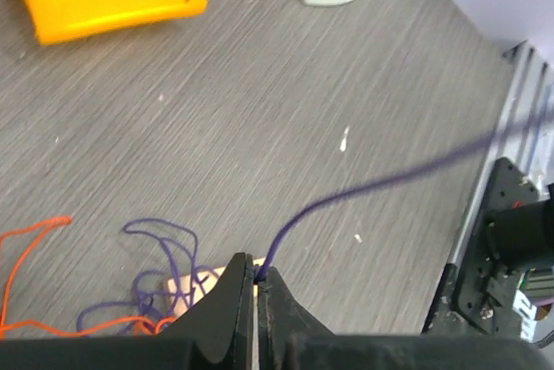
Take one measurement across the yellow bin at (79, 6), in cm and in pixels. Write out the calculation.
Real span: about 11.7 cm
Opposite edges: (29, 10), (203, 10)
Apparent span = 203 - 29 = 174 px
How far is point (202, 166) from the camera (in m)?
0.318
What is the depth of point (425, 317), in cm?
38.7
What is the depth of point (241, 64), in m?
0.356
